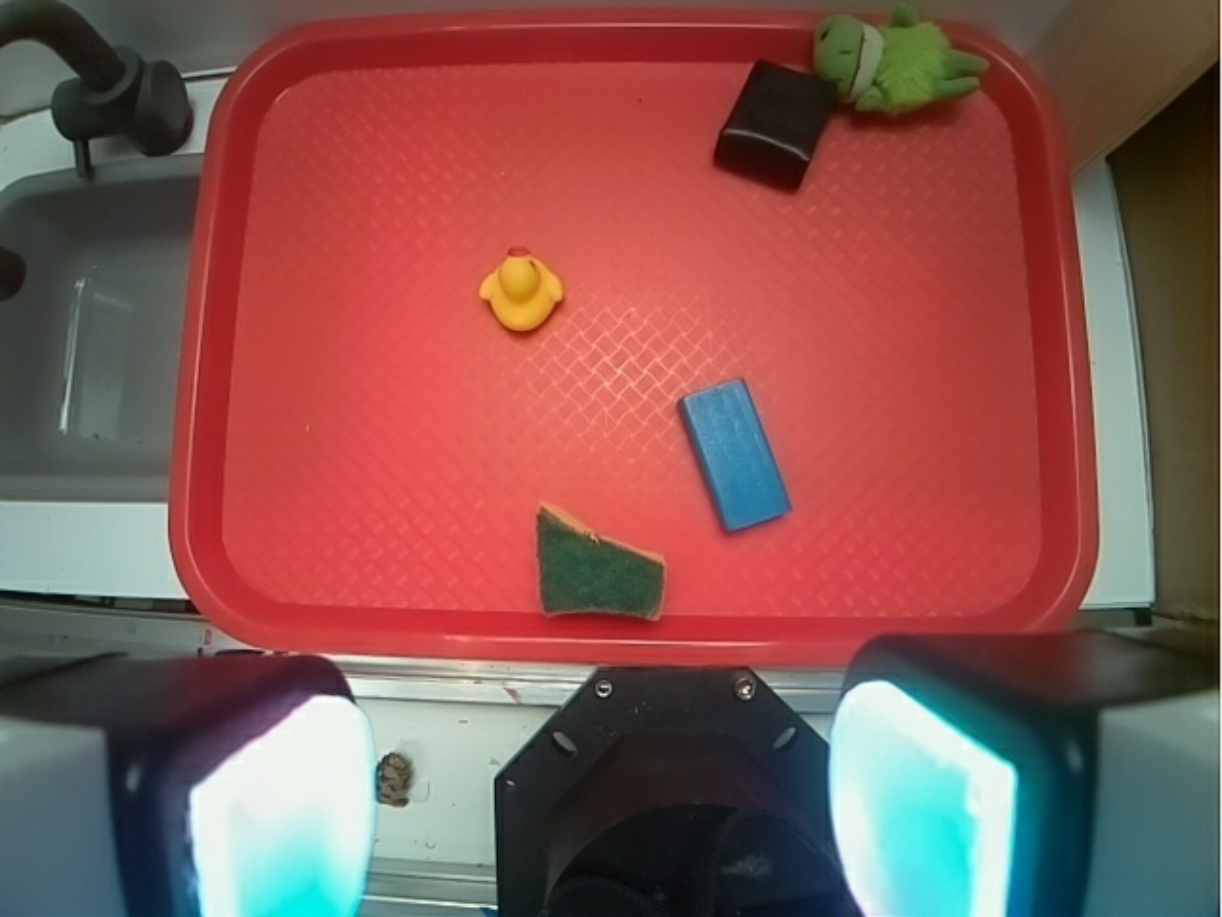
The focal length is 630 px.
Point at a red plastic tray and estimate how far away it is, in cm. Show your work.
Pixel: (631, 633)
Endpoints: (184, 338), (1087, 338)
Size in pixels = 1087 − 184 = 903 px
Actual size ≈ 42.4 cm
Distance from the camera = focal length × actual size ÷ size in pixels = 630 × 42.4 ÷ 903 = 29.6 cm
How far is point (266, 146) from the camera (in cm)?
31.3
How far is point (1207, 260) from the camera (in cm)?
25.0
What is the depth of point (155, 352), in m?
0.31
